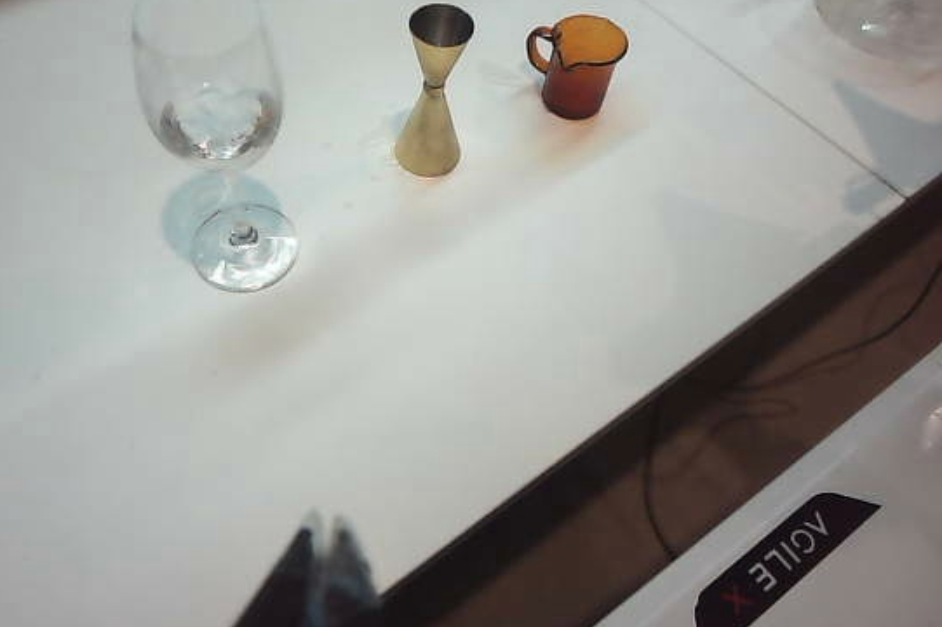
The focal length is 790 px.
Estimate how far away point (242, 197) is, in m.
0.588
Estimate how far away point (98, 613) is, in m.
0.423
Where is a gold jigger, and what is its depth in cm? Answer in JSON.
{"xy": [441, 30], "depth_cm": 52.6}
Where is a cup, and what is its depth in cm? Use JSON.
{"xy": [587, 44], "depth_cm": 61.7}
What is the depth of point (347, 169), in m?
0.607
